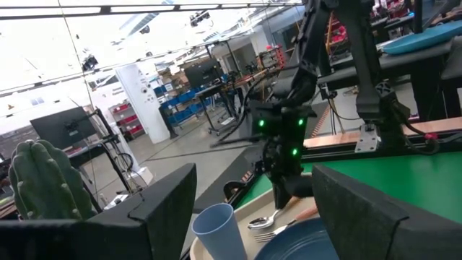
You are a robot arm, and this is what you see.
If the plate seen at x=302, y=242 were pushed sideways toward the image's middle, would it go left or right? left
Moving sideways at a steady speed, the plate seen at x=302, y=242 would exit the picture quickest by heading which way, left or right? right
